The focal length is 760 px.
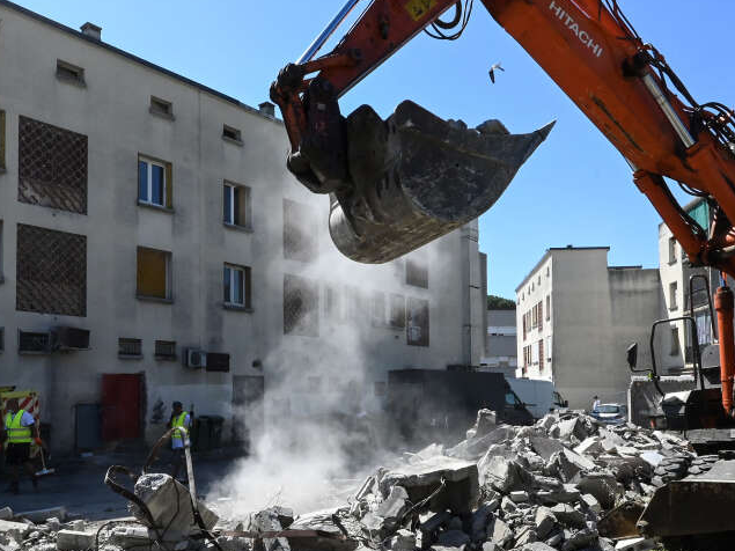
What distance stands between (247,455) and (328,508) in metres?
10.8

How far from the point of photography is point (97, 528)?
6.78 metres

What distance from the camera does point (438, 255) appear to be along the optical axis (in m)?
28.6

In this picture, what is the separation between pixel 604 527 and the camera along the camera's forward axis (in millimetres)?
7631

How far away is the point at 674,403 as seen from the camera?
23.5ft

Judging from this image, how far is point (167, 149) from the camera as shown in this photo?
21.4 metres

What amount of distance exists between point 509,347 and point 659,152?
5741 centimetres

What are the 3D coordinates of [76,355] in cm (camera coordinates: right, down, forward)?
(-717, 199, 1815)

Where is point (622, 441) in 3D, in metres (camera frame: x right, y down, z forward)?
(3.68, 2.45, 11.14)

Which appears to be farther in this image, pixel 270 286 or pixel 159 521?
pixel 270 286

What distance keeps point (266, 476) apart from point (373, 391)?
35.7 ft

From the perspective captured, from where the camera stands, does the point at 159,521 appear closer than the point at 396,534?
Yes

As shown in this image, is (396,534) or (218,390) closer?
(396,534)

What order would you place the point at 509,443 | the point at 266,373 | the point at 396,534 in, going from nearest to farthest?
1. the point at 396,534
2. the point at 509,443
3. the point at 266,373

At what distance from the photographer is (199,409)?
818 inches

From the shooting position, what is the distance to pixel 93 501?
10992mm

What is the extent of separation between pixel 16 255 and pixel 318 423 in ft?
28.7

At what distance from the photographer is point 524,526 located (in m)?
6.78

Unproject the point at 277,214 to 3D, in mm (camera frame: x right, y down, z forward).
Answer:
(-2884, -1822, 23963)

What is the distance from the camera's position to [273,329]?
22.9 m

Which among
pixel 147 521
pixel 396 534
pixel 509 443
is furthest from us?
pixel 509 443

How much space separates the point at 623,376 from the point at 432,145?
134ft

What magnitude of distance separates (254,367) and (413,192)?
17832 millimetres
